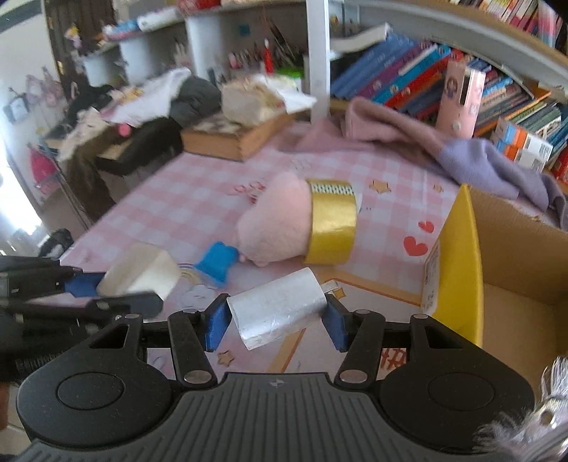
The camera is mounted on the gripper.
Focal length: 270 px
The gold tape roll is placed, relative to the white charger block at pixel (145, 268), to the right in this shot.
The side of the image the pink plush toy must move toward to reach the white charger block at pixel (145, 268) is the left.
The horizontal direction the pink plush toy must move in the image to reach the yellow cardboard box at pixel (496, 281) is right.
